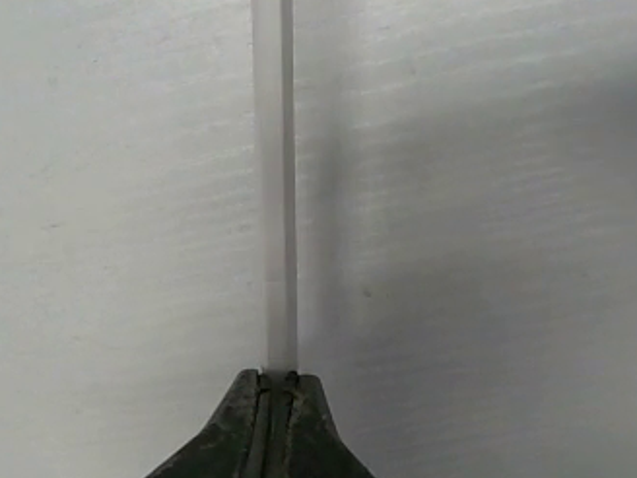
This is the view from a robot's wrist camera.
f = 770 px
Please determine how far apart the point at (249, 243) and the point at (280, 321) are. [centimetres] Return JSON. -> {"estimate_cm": 1.9}
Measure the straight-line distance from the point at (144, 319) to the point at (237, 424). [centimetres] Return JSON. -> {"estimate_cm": 7.2}
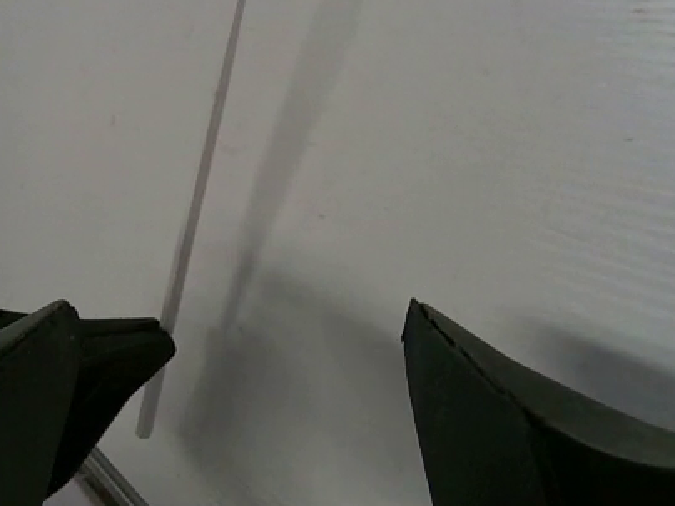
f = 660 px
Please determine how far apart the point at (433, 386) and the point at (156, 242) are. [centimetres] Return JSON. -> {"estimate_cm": 23.4}
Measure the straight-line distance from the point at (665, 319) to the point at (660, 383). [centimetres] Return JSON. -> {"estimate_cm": 1.6}
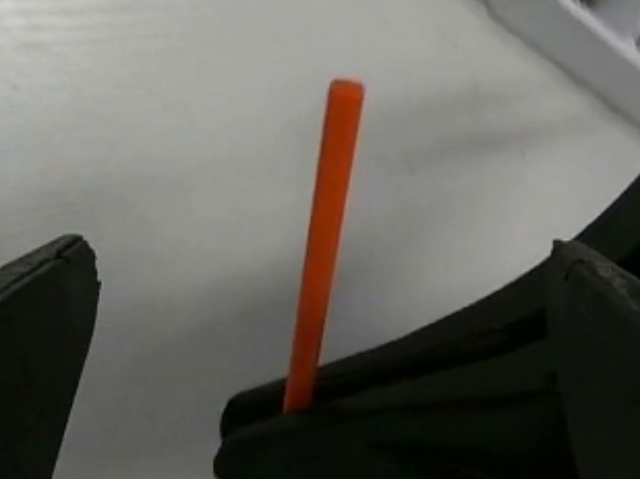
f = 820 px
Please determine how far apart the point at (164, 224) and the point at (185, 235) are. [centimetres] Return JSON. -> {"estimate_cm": 0.9}
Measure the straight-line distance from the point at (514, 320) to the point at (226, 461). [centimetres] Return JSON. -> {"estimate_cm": 7.1}
